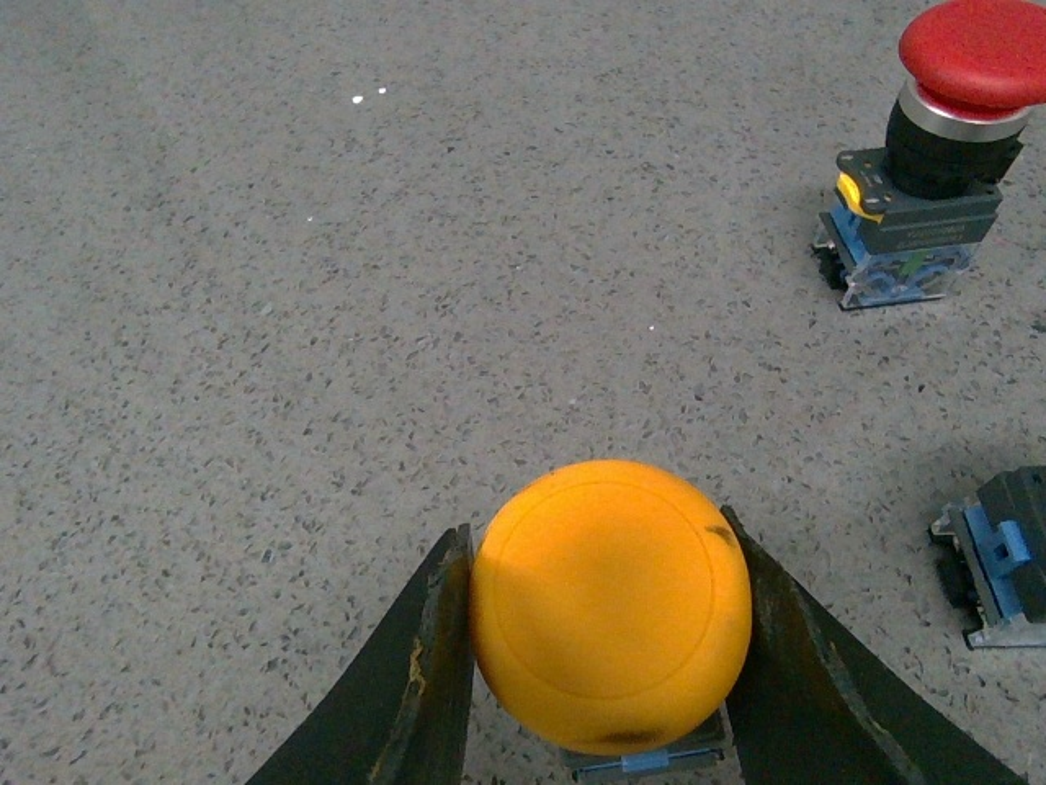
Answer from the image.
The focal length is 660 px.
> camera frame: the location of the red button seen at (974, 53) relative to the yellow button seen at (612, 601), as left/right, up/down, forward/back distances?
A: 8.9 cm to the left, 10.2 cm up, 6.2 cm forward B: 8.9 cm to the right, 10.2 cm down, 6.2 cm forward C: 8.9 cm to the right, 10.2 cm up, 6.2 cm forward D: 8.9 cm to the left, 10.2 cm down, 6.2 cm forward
C
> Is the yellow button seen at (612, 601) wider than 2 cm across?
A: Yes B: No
A
